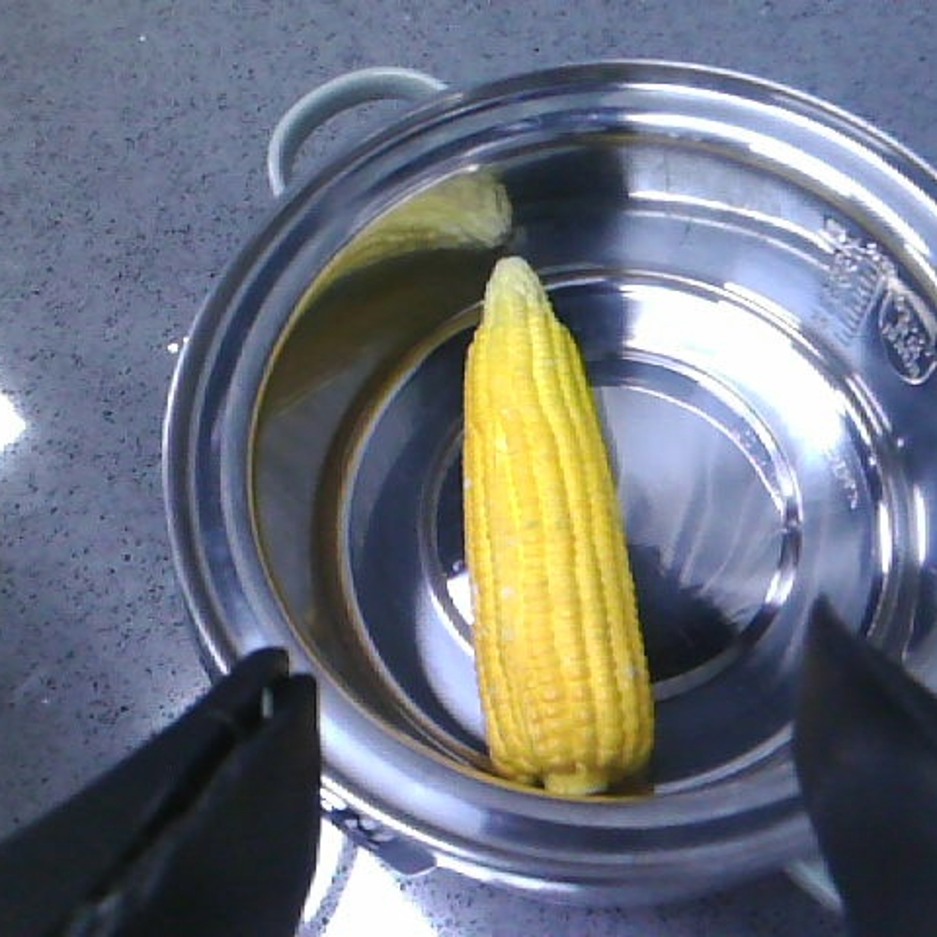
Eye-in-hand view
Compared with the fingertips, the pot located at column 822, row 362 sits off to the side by 9.3 centimetres to the right.
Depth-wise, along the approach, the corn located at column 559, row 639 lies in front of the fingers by 13.4 centimetres.
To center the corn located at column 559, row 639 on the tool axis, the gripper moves 0.3 centimetres to the right and 7.3 centimetres down.
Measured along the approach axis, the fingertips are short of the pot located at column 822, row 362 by 21.5 centimetres.
